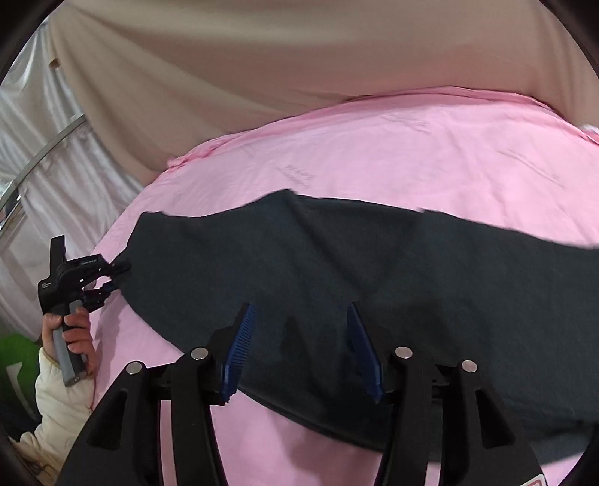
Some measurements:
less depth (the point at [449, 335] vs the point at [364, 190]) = the point at [449, 335]
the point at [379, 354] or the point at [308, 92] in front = the point at [379, 354]
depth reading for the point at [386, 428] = 9.4cm
